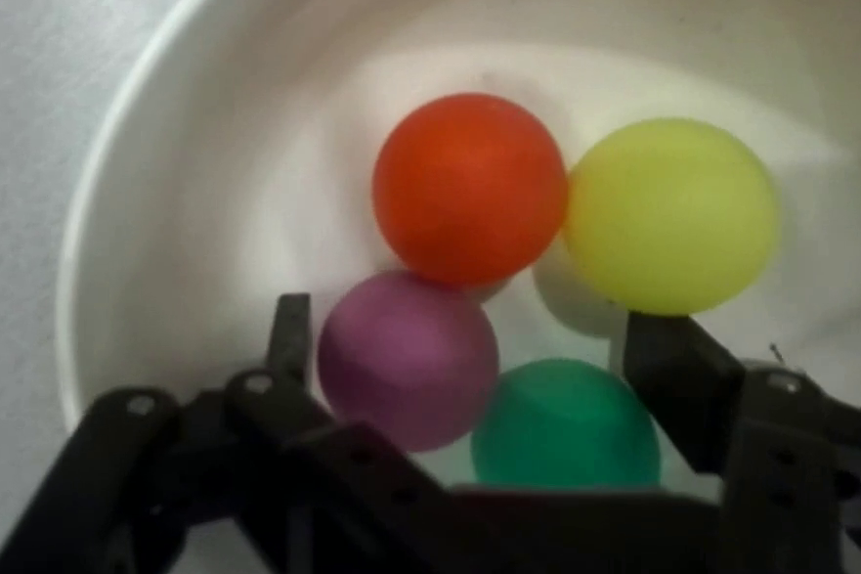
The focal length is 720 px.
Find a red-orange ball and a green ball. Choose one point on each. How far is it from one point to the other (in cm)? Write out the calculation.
Red-orange ball: pixel (470, 190), depth ≈ 13.5 cm
Green ball: pixel (566, 424), depth ≈ 14.4 cm
Gap across the image ≈ 5.1 cm
Depth gap = 14.4 − 13.5 = 0.9 cm
Straight-line distance = √(gap across the image² + depth gap²) = √(5.1² + 0.9²) = 5.2 cm
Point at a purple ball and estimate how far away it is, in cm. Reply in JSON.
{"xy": [408, 361], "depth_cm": 14.4}
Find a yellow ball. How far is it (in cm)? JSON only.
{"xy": [671, 216], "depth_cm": 13.1}
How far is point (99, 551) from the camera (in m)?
0.084
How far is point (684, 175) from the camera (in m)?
0.132
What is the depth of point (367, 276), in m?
0.175
